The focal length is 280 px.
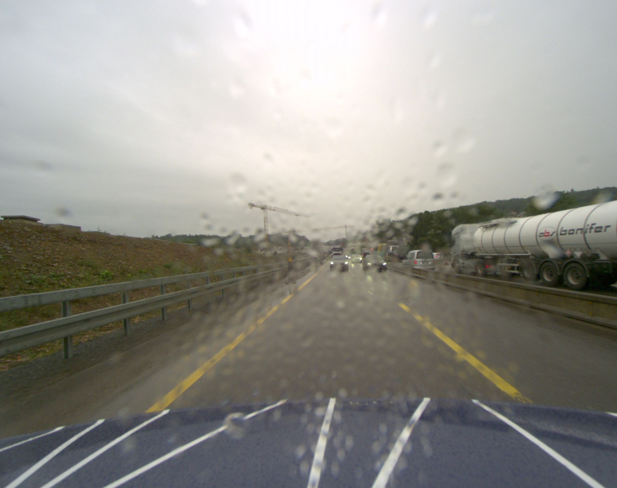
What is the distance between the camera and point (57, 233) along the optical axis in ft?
50.3

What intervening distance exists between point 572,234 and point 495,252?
596 centimetres

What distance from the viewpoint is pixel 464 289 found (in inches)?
415

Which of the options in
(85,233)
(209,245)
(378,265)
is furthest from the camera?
(209,245)

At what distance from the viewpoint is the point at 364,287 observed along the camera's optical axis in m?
13.5

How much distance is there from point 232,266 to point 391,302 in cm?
2271

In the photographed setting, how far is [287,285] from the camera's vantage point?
15802mm

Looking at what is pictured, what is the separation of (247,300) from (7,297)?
7.28m

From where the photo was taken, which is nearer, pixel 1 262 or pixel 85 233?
pixel 1 262

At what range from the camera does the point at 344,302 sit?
960cm

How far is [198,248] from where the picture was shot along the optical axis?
2785cm

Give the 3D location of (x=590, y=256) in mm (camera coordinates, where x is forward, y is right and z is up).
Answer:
(9404, 10548, -441)

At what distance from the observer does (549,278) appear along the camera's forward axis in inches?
433

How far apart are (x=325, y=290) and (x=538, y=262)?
32.3ft

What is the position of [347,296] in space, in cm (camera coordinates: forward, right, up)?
(1097, 159, -210)

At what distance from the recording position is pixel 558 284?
1042 centimetres

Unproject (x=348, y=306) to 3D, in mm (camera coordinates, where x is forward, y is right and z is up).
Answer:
(8712, 1296, -2000)

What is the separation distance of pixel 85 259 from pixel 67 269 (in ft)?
5.35

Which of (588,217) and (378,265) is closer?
(588,217)

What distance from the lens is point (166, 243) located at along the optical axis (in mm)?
23967

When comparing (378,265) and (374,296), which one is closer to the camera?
(374,296)

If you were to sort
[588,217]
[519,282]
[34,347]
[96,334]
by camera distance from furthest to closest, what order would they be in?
1. [519,282]
2. [588,217]
3. [96,334]
4. [34,347]

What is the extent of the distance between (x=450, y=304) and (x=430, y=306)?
760 millimetres
